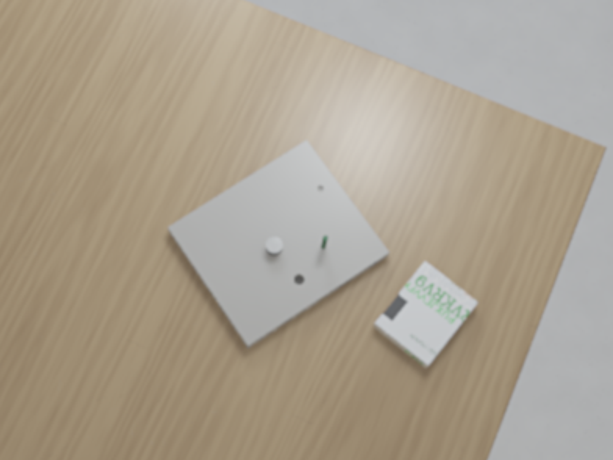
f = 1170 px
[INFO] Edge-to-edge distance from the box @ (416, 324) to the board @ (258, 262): 30 mm
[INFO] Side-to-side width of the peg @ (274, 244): 15 mm
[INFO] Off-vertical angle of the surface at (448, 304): 90 degrees
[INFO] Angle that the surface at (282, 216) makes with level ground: 0 degrees
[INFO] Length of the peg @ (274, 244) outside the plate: 11 mm
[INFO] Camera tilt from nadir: 17 degrees
